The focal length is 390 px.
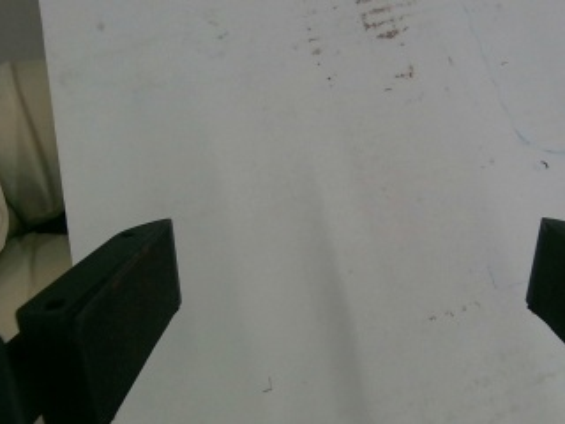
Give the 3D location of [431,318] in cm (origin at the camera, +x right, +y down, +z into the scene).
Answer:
(8.9, 6.3, 22.1)

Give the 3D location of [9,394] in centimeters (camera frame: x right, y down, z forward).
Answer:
(-3.5, 2.3, 5.2)

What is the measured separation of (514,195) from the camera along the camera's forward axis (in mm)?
235

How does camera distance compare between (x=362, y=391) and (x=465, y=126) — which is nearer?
(x=362, y=391)

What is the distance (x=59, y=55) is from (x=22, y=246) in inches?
8.21

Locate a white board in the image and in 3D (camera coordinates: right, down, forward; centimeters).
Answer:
[341,177], at (3.8, -2.2, 24.4)

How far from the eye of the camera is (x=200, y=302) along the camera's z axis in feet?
0.758

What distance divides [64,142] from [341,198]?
18.5cm

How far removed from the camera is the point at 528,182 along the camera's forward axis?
237 mm

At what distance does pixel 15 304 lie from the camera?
35.1cm

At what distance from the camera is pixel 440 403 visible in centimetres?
20.9

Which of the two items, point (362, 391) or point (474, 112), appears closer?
point (362, 391)

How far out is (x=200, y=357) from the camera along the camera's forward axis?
0.733ft

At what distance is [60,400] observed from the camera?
0.213 ft

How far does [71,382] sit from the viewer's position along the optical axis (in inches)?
2.51

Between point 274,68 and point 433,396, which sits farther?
point 274,68

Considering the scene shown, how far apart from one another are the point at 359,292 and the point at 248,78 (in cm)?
16.1
